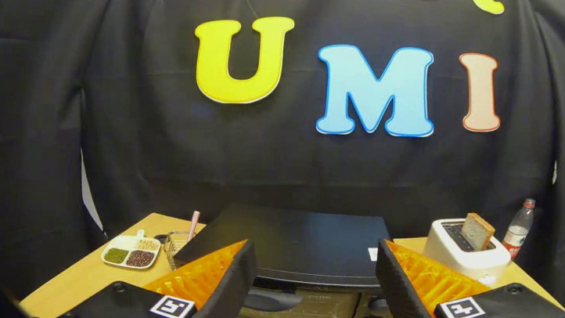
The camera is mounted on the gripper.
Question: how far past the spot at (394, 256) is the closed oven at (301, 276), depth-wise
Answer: 0.172 metres

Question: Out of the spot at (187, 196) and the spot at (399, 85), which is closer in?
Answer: The spot at (399, 85)

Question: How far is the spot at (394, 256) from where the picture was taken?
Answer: 0.114 metres

